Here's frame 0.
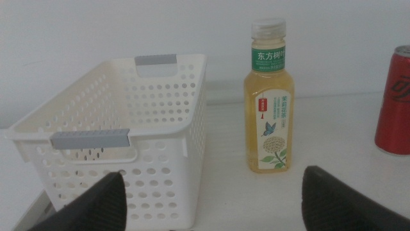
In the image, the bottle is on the right.
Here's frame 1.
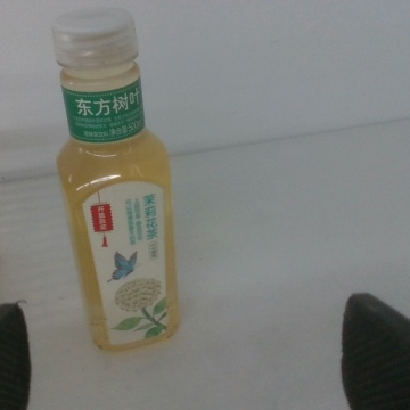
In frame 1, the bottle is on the left.
